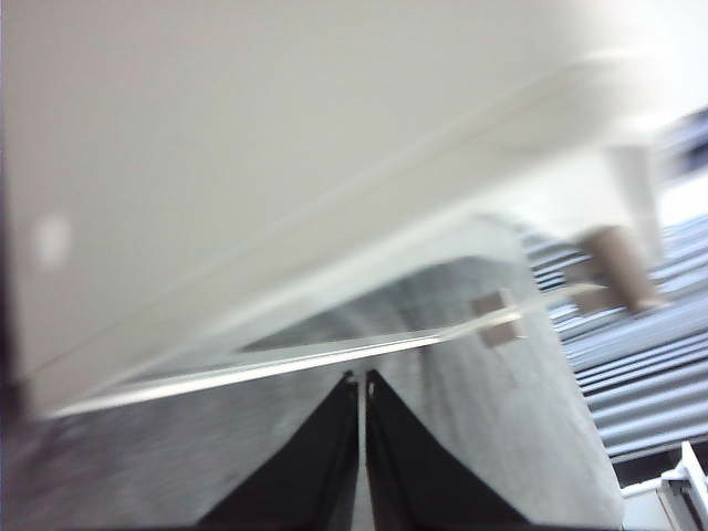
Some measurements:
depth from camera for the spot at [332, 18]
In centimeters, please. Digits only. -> 11.7
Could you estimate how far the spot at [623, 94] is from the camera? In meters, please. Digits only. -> 0.088
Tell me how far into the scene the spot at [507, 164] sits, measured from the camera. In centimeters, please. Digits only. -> 9.6
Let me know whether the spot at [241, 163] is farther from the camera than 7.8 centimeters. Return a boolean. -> True
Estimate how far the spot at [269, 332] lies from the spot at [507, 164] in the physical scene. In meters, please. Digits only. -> 0.088
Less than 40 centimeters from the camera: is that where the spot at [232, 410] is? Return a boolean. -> True
